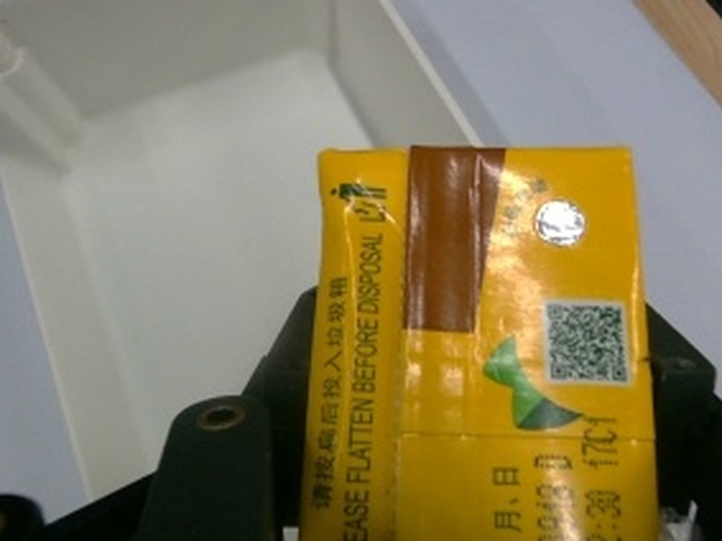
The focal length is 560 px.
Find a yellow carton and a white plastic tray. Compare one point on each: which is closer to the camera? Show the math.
Yellow carton: at (483, 511), depth ≈ 6.9 cm
White plastic tray: at (156, 108), depth ≈ 32.9 cm
Compare the depths: 6.9 < 32.9
Closer: yellow carton
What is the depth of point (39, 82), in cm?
28.4
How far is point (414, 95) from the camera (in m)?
0.276
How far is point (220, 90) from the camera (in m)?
0.338
